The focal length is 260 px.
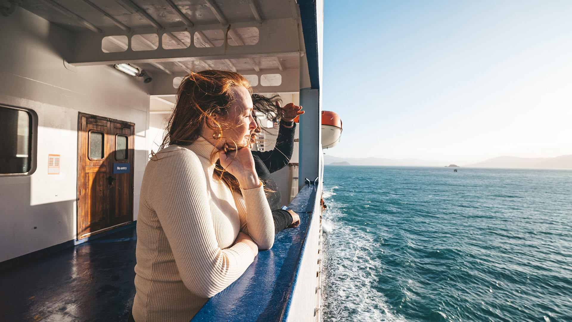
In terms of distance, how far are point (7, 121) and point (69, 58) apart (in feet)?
5.14

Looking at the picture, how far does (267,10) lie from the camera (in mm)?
3945

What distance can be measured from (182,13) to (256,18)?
1185 millimetres

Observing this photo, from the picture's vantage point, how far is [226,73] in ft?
3.69

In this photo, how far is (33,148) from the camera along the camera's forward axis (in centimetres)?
429

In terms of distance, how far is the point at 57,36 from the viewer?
4.63 metres

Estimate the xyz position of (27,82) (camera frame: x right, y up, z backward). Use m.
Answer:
(-4.22, 1.28, -4.17)

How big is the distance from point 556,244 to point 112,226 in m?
23.5

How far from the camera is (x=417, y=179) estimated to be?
219ft

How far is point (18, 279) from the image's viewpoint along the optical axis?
3.61 metres

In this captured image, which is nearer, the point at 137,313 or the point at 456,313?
the point at 137,313

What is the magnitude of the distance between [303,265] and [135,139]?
6.73 metres

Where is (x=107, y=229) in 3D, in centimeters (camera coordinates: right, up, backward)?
(-402, -155, -576)

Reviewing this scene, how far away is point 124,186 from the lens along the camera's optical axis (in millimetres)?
6285

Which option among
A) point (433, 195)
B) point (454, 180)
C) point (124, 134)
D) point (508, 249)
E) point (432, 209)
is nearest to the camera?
point (124, 134)

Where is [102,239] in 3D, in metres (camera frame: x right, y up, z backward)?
(-3.89, -1.66, -5.43)

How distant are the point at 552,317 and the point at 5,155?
13508 mm

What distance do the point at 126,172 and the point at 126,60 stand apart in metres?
3.05

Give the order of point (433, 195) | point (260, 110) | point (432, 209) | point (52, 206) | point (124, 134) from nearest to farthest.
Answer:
point (260, 110) → point (52, 206) → point (124, 134) → point (432, 209) → point (433, 195)

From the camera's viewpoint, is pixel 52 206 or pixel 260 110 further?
pixel 52 206

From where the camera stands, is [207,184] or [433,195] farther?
[433,195]

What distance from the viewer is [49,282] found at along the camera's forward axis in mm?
3586

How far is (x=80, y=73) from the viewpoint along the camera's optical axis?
5.09 m
